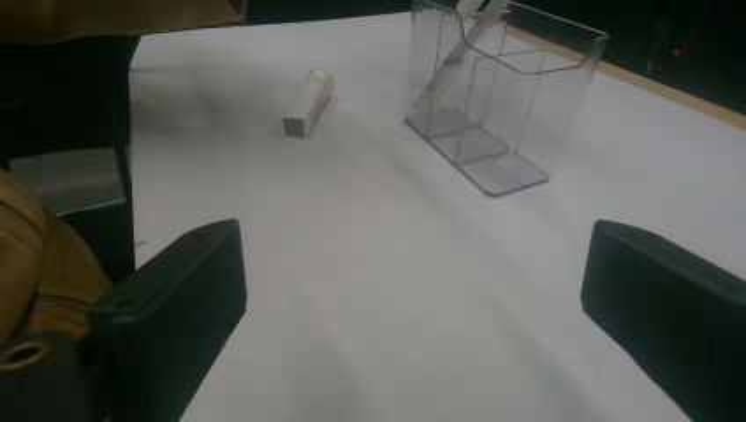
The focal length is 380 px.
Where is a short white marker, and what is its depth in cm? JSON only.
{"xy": [301, 115], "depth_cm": 30.4}
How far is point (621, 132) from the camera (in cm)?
34.4
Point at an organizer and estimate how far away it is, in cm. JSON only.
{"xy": [504, 65], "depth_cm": 21.6}
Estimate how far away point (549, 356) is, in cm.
17.5
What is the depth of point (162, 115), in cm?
33.1
